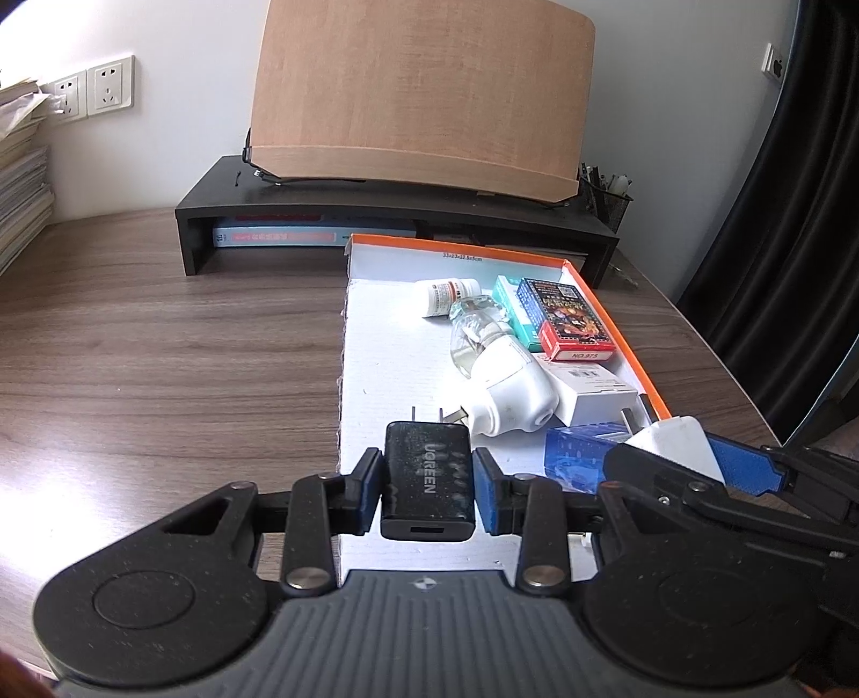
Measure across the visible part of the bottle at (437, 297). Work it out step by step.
Physical span ≈ 6.0 cm
Endpoints: (414, 300), (480, 293)
Span in the image = √((480 − 414)² + (300 − 293)²) = 66 px
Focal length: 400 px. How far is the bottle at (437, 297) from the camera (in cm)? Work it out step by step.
Distance from the camera = focal length × physical span ÷ span in the image = 400 × 6.0 ÷ 66 = 36.4 cm
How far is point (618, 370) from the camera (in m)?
0.307
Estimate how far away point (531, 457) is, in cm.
26.0
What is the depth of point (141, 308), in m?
0.304
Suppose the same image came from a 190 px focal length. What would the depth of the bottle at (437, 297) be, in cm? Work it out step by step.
Distance from the camera = focal length × physical span ÷ span in the image = 190 × 6.0 ÷ 66 = 17.3 cm
